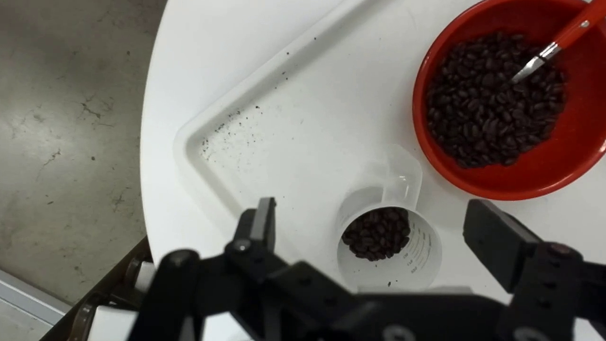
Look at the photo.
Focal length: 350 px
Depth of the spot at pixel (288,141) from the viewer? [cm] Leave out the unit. 35.3
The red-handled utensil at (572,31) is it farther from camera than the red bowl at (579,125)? No.
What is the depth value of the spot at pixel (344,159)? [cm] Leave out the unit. 35.4
